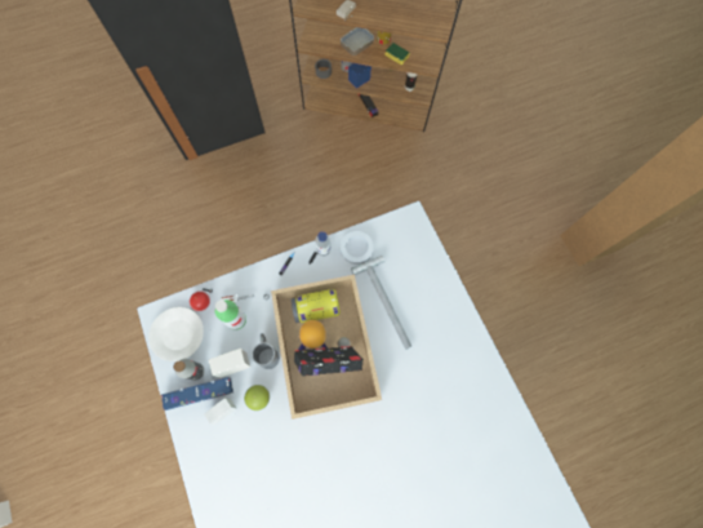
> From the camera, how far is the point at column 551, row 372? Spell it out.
Seven feet.
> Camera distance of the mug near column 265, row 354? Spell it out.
Four feet.
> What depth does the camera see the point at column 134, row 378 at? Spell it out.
Seven feet.
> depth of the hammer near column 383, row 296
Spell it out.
Four feet.
